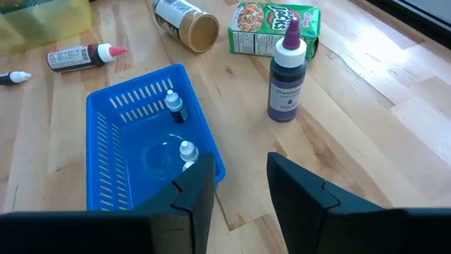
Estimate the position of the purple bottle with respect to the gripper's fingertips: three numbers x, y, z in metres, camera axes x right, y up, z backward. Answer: (0.047, 0.074, -0.094)
